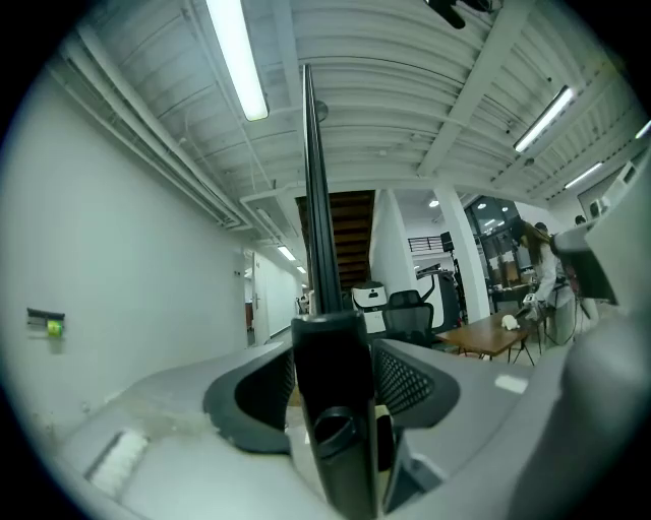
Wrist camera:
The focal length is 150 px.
Input: Which has the larger depth value, the point at (454, 174) or the point at (281, 228)?
Output: point at (281, 228)
Input: Which has the larger depth value, the point at (231, 246) or the point at (356, 161)?
Output: point at (231, 246)
Input: Which has the larger depth value, the point at (201, 288) or the point at (255, 250)?
Output: point at (255, 250)
Input: What's the camera's distance to the point at (435, 173), in meters?
Output: 1.91
Input: how far apart the point at (281, 228) and the point at (454, 174)
In meters, please.
Output: 3.38
Input: Q: distance between the point at (201, 288) and the point at (255, 250), in meters?
Output: 1.85
